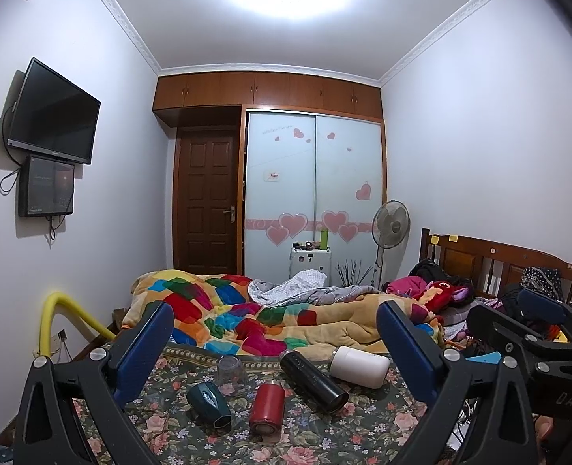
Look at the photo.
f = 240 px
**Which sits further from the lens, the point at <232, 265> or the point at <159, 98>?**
point at <232, 265>

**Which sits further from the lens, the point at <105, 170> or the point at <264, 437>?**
point at <105, 170>

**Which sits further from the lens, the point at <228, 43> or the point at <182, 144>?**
point at <182, 144>

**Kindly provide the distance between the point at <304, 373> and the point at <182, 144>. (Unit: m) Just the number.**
3.01

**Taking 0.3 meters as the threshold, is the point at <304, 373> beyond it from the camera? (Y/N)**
Y

